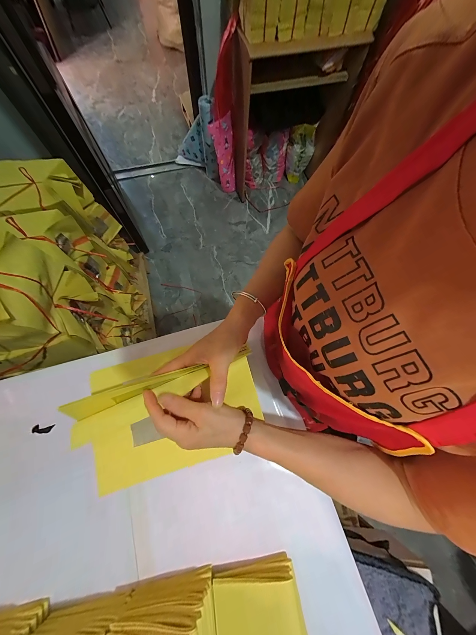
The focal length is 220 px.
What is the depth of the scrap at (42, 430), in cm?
39.1
